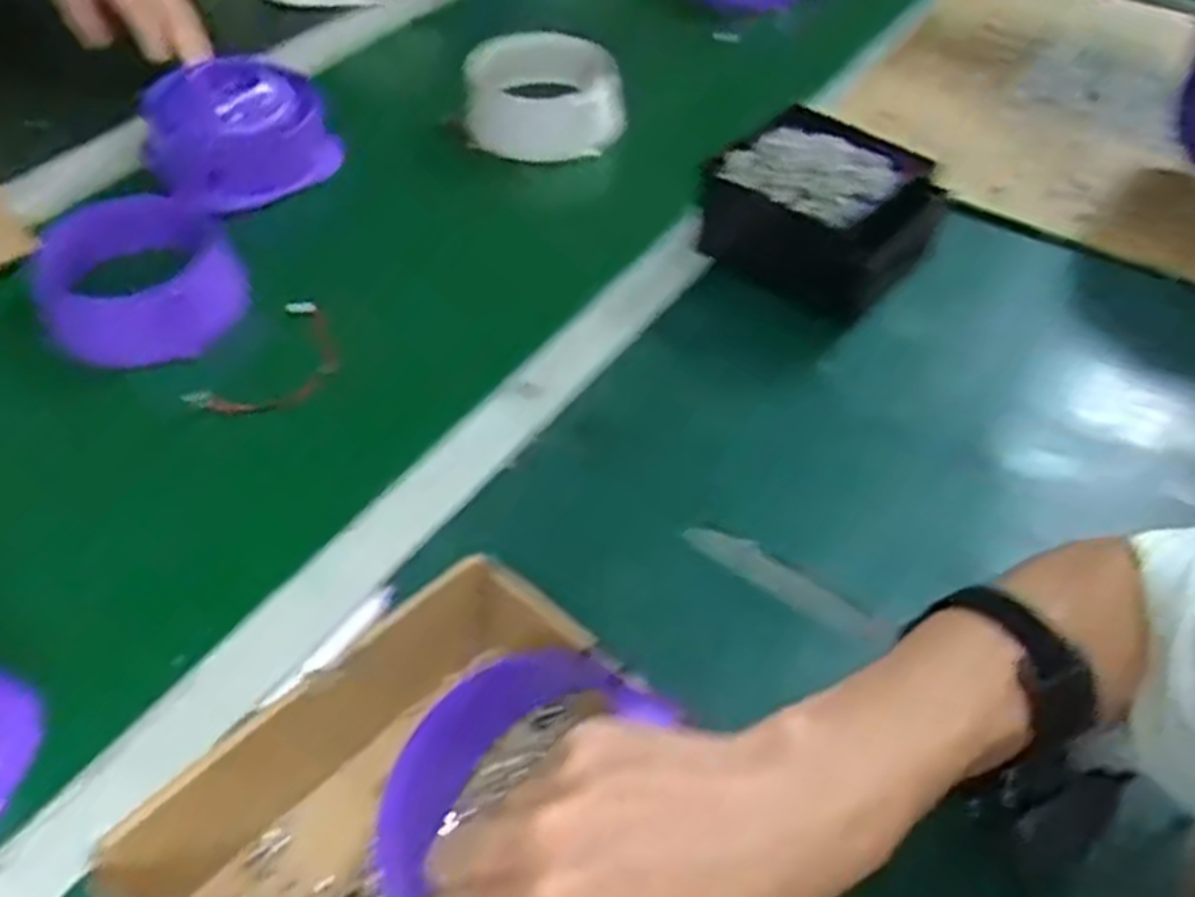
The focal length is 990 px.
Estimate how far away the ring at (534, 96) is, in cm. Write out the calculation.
Opposite edges: (465, 101), (625, 101)
True size ~ 14.0 cm
Size in pixels = 625 - 465 = 160 px
Distance = focal length * true size / size in pixels = 990 * 14.0 / 160 = 86.6 cm
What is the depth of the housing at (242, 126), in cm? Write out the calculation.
Opposite edges: (143, 151), (345, 151)
True size ~ 16.5 cm
Size in pixels = 345 - 143 = 202 px
Distance = focal length * true size / size in pixels = 990 * 16.5 / 202 = 80.9 cm
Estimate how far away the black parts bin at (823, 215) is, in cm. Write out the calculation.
Opposite edges: (706, 163), (918, 261)
True size ~ 16.8 cm
Size in pixels = sqrt((918 - 706)**2 + (261 - 163)**2) = 234 px
Distance = focal length * true size / size in pixels = 990 * 16.8 / 234 = 71.1 cm
